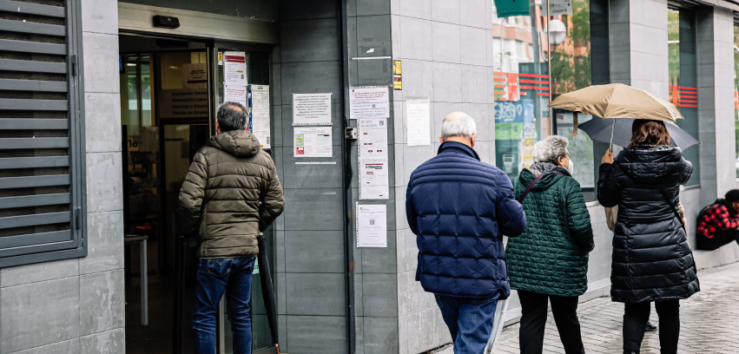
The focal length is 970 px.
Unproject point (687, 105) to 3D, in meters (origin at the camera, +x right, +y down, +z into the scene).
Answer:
(4.72, -1.06, 14.38)

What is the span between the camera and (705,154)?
573 inches

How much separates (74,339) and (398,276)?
3012mm

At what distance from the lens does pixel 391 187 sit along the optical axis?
779 cm

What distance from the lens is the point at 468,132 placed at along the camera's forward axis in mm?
5498

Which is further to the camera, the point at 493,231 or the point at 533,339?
the point at 533,339

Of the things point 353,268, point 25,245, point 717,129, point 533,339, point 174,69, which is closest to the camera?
point 25,245

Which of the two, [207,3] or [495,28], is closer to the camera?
[207,3]

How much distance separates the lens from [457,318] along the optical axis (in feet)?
18.2

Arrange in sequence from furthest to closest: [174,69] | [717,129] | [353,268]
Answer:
[717,129] > [174,69] > [353,268]

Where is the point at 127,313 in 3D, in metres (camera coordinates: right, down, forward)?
(-2.52, 1.42, 10.12)

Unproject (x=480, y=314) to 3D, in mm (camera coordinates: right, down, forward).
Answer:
(619, 767, 5401)

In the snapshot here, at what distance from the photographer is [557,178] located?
6.53 m

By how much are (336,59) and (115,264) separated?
294cm

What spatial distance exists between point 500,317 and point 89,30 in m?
2.90

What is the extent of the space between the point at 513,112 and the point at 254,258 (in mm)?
4409

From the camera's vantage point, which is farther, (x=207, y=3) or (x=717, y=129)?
(x=717, y=129)

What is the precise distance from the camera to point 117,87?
5672 millimetres

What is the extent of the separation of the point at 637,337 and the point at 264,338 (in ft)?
9.88

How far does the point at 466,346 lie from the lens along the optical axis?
5.39 meters

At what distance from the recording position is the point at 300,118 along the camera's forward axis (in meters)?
7.96

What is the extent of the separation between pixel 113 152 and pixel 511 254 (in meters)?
2.76

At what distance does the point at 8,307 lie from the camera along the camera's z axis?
5.06 meters
